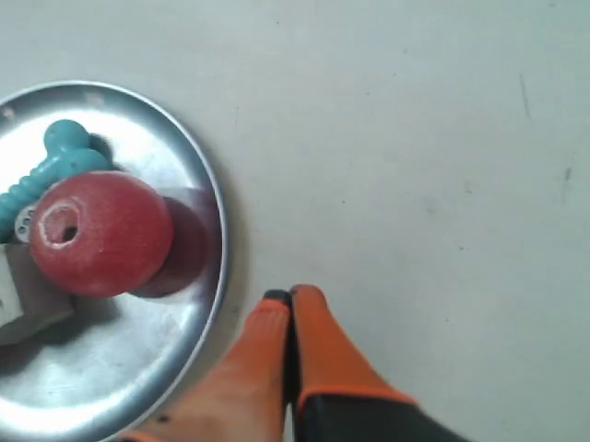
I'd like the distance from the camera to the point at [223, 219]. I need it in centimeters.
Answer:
Around 30.0 cm.
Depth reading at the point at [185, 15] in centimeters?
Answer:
Around 35.3 cm.
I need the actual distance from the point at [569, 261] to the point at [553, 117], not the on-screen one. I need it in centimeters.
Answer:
Around 9.0 cm.
